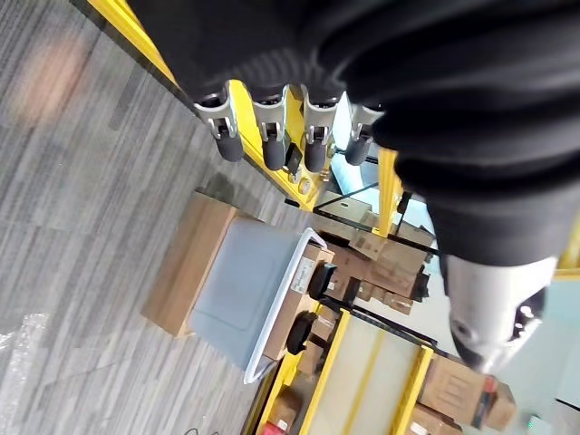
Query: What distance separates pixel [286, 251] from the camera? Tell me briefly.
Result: It's about 93.3cm away.
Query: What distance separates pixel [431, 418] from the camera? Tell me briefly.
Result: It's about 228.0cm away.
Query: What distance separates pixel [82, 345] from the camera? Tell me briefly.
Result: It's about 86.9cm away.
